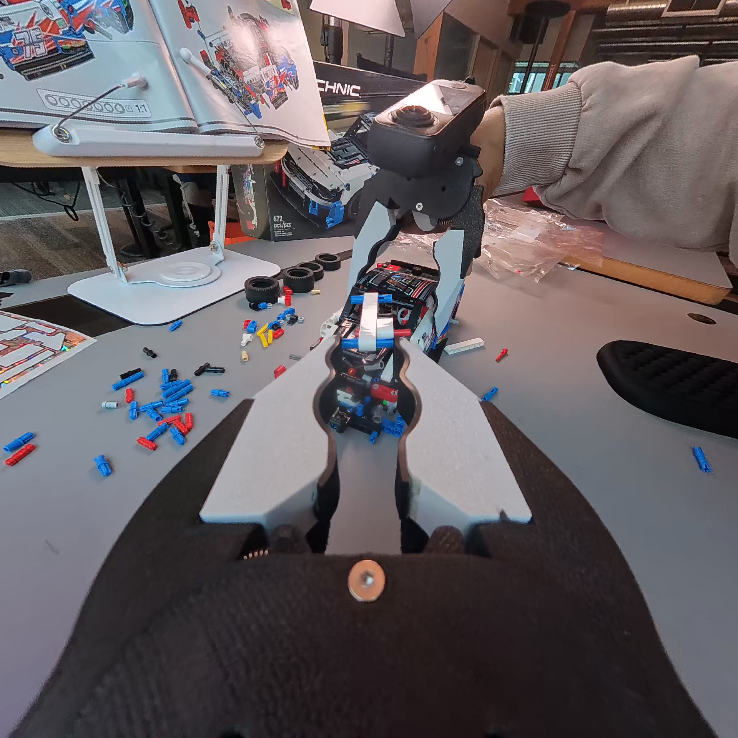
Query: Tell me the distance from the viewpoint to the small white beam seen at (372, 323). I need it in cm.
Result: 14.8
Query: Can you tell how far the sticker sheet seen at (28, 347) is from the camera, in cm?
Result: 27.5
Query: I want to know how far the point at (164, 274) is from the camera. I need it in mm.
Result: 410
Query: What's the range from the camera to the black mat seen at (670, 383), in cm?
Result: 31.1
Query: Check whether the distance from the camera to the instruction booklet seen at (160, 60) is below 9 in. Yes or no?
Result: No.
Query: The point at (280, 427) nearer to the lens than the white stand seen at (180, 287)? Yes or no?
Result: Yes.
